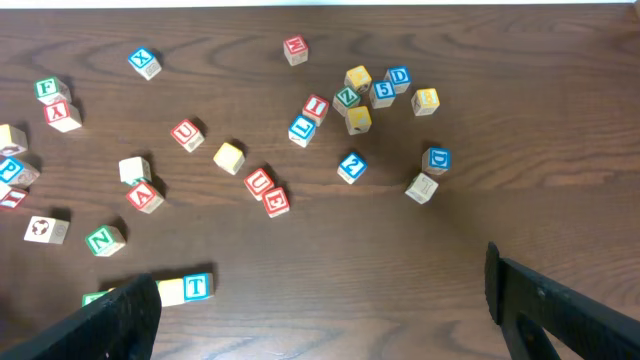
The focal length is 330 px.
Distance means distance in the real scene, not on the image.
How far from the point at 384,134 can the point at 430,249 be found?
186 millimetres

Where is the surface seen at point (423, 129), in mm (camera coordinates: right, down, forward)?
(170, -78, 519)

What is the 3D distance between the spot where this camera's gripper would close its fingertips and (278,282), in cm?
36.6

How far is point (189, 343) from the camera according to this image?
414 millimetres

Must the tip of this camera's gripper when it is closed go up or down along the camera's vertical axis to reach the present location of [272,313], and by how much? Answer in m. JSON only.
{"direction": "down", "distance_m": 0.145}

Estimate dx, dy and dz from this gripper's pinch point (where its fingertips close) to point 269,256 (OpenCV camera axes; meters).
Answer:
(-0.066, 0.073, 0.355)

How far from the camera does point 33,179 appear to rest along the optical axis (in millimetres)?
454

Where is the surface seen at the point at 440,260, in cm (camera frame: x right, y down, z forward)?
(17.7, 11.7, 46.3)

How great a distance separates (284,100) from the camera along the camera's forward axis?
51.8 centimetres

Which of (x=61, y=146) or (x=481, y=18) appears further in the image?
(x=481, y=18)

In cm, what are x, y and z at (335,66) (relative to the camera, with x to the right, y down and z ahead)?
(3.1, -18.7, 54.1)

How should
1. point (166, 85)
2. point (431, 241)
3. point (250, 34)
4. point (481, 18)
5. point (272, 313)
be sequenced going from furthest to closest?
point (481, 18) > point (250, 34) > point (166, 85) > point (431, 241) > point (272, 313)

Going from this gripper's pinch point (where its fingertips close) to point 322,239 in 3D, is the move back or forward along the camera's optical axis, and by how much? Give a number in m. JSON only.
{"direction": "forward", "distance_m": 0.366}

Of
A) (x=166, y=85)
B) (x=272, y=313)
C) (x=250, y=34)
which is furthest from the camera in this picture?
(x=250, y=34)

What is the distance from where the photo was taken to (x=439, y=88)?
0.542 m

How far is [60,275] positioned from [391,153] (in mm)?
491

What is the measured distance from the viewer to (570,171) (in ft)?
1.691

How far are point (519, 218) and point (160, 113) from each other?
1.873ft

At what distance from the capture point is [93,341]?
6.3 cm

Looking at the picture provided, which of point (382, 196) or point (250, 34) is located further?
point (250, 34)

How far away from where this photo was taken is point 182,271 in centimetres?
43.7

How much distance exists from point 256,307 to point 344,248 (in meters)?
0.143

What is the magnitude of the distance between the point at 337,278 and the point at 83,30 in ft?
1.867

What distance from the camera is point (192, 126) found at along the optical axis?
1.515 ft

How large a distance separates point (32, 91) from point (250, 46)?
341mm

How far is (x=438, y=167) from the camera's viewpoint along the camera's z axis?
468 mm

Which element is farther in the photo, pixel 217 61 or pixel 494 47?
pixel 494 47
